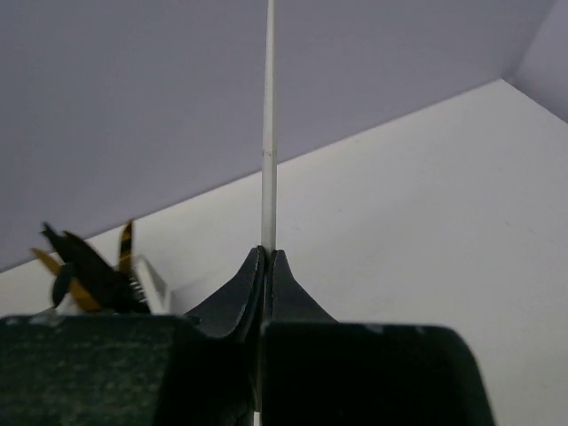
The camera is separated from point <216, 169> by 61.2 centimetres.
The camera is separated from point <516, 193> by 60.2 centimetres.
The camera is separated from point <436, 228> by 57.0 centimetres.
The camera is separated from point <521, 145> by 66.3 centimetres.
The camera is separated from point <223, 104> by 51.7 centimetres.
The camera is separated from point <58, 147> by 45.0 centimetres.
